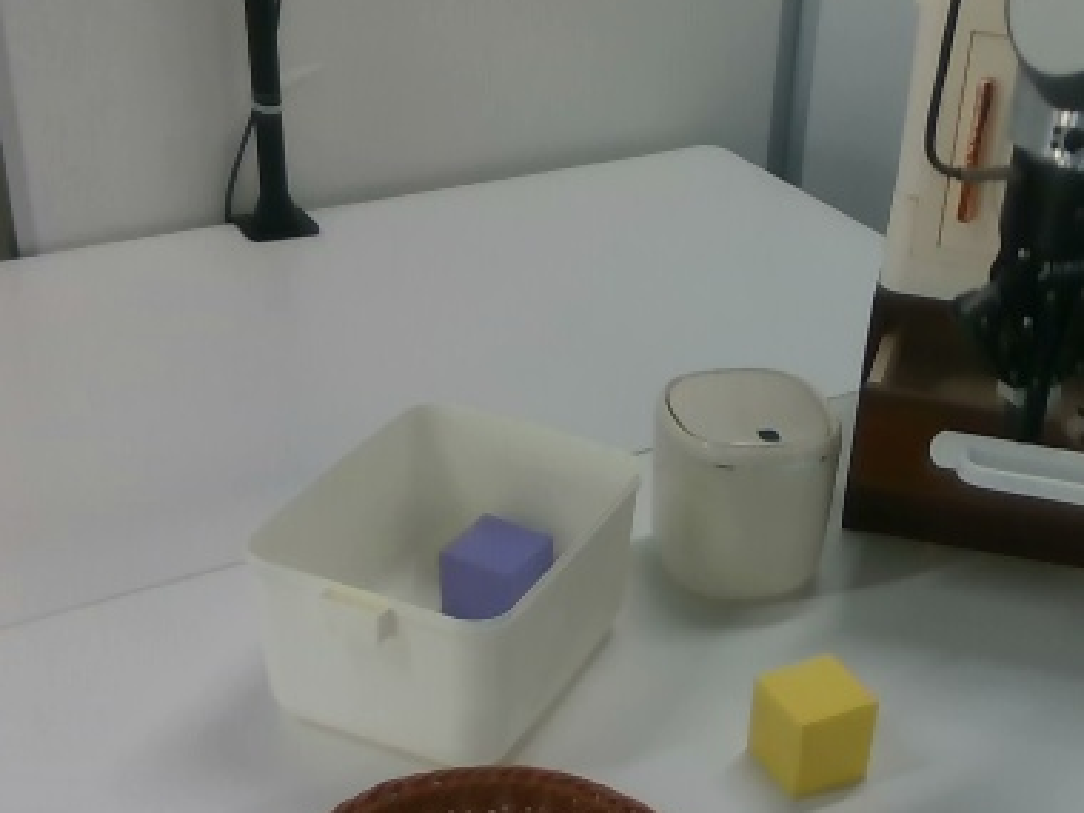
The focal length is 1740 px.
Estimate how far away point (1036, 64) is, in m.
0.82
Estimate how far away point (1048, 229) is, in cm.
97.6
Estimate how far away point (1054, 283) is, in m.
1.01
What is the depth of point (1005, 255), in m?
1.00
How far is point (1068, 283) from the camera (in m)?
1.02
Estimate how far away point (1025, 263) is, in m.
1.00
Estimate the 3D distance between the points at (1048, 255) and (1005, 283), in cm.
3.1
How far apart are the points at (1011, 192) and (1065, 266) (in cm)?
5.5
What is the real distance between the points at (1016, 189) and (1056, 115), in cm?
5.5
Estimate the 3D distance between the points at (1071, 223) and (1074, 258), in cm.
2.0
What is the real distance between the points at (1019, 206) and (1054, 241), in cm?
2.8
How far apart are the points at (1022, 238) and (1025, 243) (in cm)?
0.4
